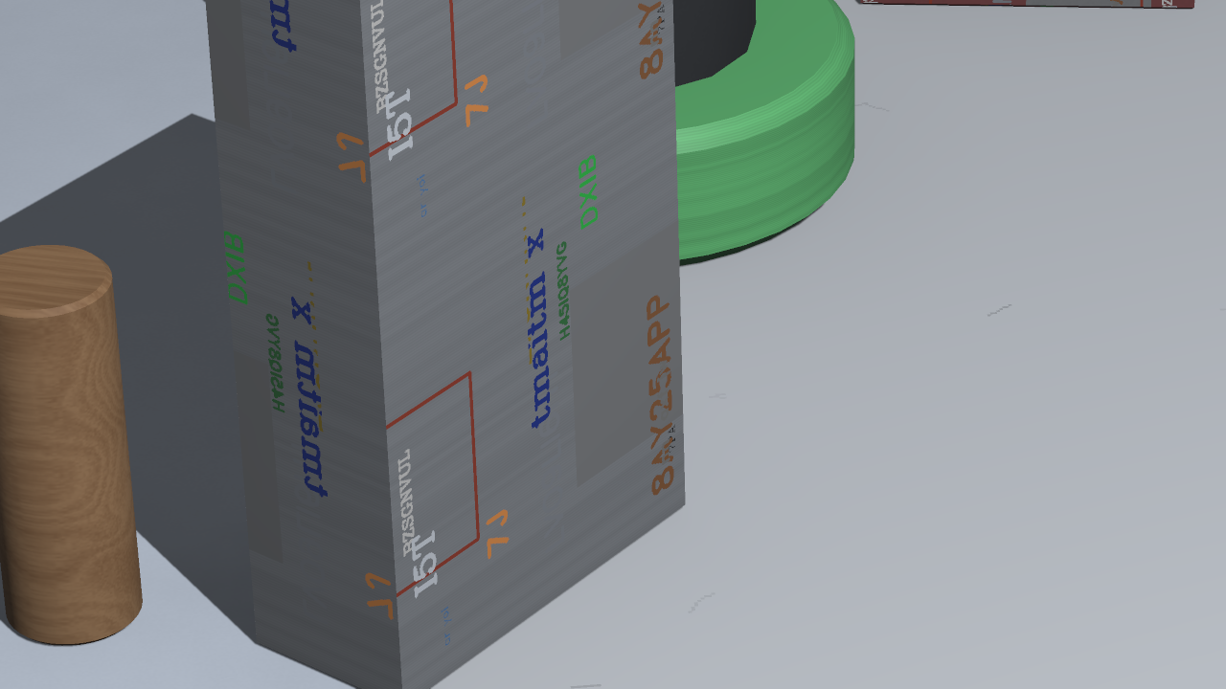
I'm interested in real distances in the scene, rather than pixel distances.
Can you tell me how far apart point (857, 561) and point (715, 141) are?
0.129 m

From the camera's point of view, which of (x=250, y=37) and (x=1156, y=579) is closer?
(x=250, y=37)

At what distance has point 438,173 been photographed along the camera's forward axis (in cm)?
90.0

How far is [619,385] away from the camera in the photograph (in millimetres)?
970

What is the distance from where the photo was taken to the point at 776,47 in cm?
110.7

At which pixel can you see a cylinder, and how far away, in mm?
(63, 451), 943 mm

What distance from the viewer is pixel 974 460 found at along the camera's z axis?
1.018 metres

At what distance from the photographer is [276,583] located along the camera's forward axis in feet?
3.125

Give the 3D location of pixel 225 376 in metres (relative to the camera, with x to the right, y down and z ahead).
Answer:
(-0.085, 0.007, 1.056)

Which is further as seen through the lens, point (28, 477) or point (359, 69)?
point (28, 477)

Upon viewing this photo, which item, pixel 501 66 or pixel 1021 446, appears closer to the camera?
pixel 501 66

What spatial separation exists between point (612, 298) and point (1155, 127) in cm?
22.9

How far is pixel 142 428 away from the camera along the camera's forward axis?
3.406 feet

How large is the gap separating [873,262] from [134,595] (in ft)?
0.685

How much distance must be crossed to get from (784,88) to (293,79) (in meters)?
0.226

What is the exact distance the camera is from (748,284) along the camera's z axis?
3.559ft

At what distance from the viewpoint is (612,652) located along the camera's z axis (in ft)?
3.152

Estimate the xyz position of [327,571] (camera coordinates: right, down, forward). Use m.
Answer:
(-0.056, 0.044, 0.941)
